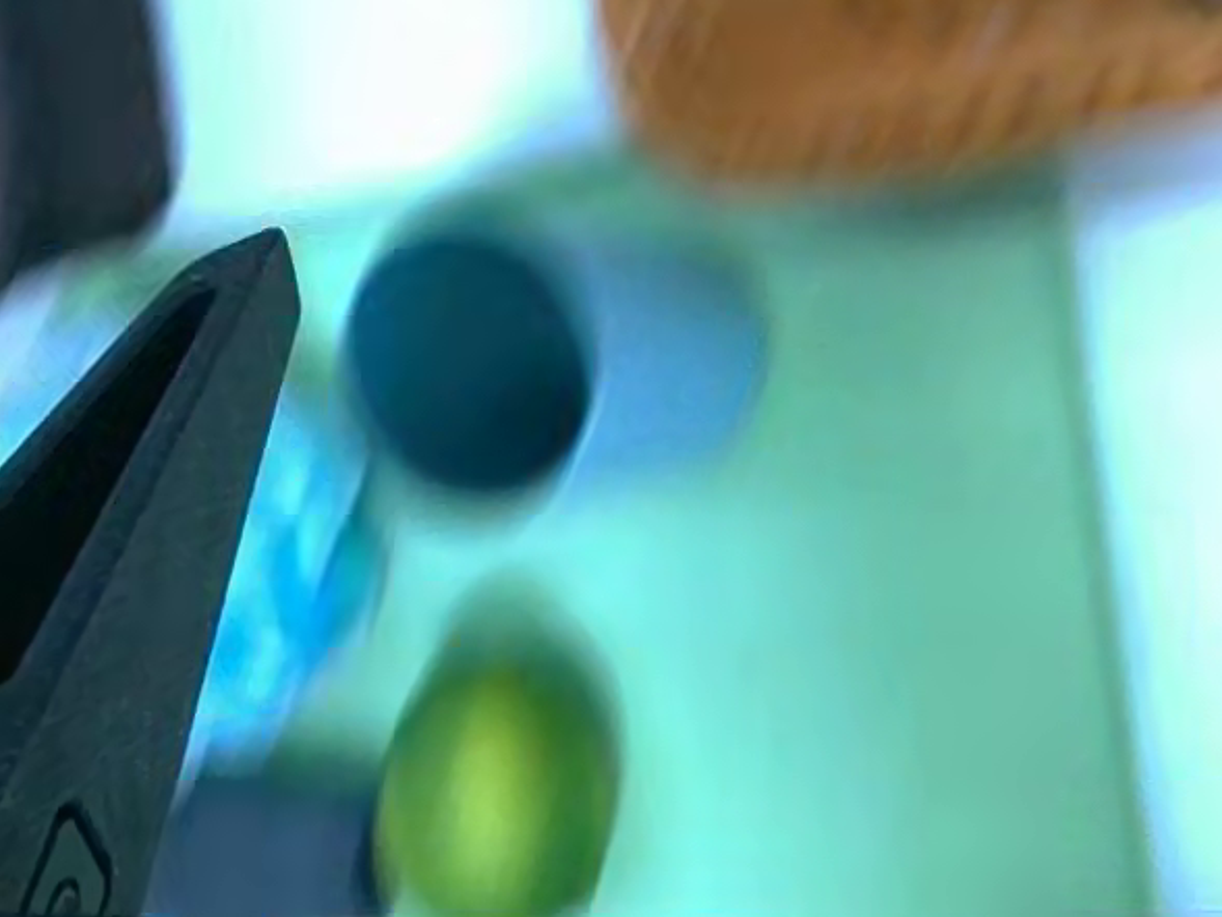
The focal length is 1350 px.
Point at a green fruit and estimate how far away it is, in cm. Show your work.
Pixel: (498, 770)
Endpoints: (387, 773), (614, 811)
Span in the image = √((614 − 387)² + (811 − 773)²) = 230 px
True span ≈ 6.6 cm
Depth = focal length × true span / span in the image = 1350 × 6.6 / 230 = 38.7 cm
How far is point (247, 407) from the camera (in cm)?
10.7
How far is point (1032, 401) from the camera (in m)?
0.349
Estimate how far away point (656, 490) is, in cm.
40.0
